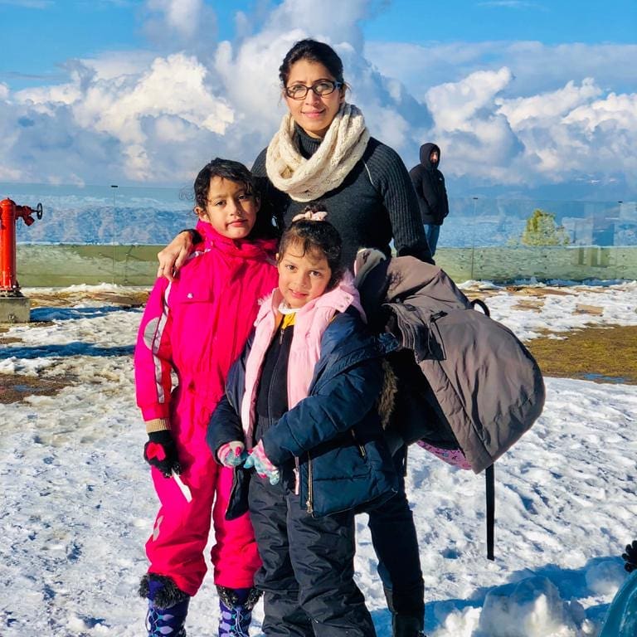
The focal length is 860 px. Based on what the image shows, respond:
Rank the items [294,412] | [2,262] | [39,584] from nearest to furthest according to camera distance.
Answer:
[294,412] → [39,584] → [2,262]

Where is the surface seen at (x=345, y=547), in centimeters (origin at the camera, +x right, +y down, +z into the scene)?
(7, 62, 234)

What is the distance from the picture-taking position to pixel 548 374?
24.2 feet

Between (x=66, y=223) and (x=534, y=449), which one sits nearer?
(x=534, y=449)

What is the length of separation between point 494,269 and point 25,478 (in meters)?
12.7

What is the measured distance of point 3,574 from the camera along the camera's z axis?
3.27 m

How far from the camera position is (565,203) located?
17797mm

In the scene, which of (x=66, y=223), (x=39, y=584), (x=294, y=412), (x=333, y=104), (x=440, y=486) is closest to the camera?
(x=294, y=412)

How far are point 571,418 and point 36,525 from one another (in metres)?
3.54

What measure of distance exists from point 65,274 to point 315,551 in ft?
39.9

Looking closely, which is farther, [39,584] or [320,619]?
[39,584]

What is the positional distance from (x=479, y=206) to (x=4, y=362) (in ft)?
38.2

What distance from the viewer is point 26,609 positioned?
9.82ft

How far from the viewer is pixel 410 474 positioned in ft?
14.9

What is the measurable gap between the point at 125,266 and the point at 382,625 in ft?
38.5

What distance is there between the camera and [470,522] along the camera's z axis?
3.94 meters

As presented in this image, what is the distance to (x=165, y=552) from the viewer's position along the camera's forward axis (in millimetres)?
2564

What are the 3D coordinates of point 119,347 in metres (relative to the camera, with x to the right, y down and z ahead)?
(-1.88, 0.28, 8.13)

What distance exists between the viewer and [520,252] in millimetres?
16188

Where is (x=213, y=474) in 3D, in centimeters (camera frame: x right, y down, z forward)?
(-32, 47, 258)

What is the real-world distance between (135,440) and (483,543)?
229cm

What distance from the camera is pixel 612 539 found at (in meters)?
3.76
